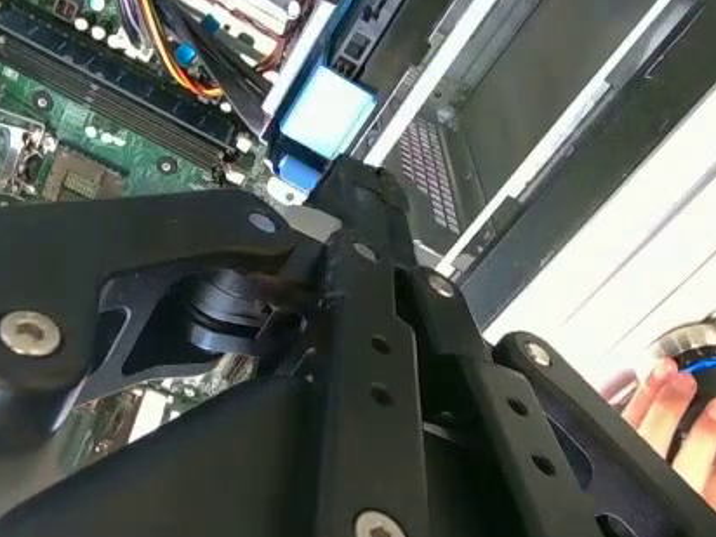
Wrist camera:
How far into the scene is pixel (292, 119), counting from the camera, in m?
Around 0.221m.

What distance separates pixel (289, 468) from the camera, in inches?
Roughly 3.1in.

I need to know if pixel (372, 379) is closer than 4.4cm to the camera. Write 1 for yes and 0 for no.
0

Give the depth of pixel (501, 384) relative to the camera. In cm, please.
10.4cm or so.

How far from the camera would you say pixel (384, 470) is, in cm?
7.6cm from the camera.

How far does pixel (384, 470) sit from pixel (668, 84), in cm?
Just about 16.5cm.

